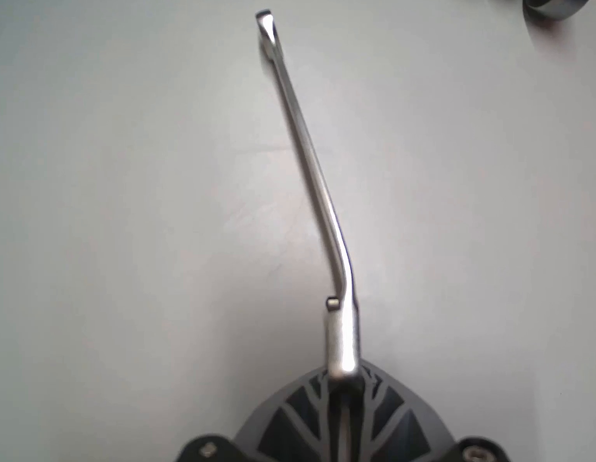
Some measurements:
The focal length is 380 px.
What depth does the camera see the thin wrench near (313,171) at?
The thin wrench near (313,171) sits 12.3 cm from the camera.
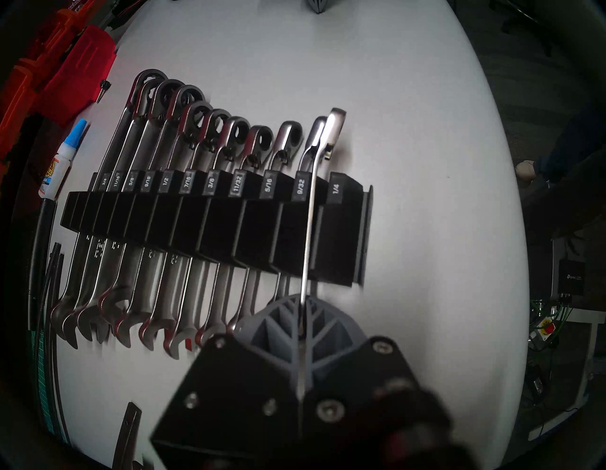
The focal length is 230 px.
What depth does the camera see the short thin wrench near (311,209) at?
The short thin wrench near (311,209) sits 11.4 cm from the camera.
